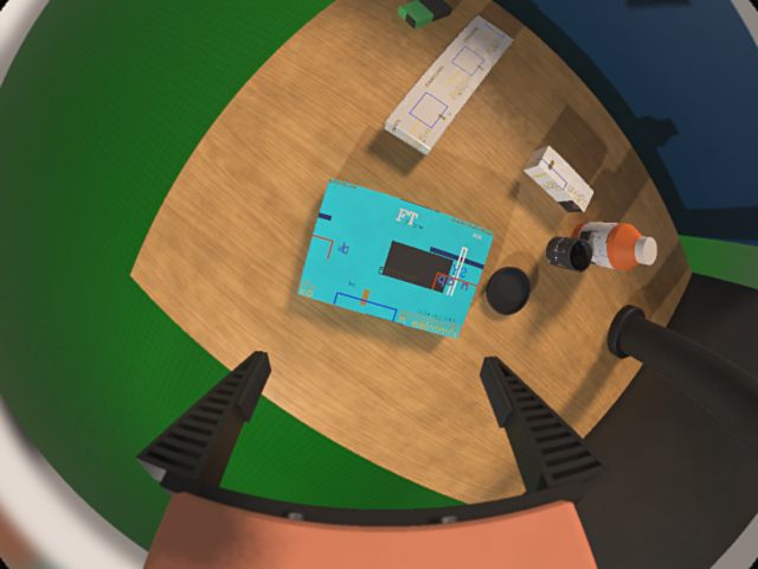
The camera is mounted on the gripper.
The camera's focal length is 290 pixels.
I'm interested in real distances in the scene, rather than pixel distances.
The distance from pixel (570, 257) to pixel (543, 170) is 12.5 centimetres.
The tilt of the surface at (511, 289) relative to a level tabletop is 0°.
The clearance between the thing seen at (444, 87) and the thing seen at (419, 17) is 3.3 centimetres.
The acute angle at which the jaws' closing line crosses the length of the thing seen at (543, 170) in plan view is 31°.
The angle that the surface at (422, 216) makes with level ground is 0°.
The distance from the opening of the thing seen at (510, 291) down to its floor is 0.8 centimetres.
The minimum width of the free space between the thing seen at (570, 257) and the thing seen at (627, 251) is 0.5 centimetres.
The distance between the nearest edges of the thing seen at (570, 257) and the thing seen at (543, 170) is 3.5 centimetres.
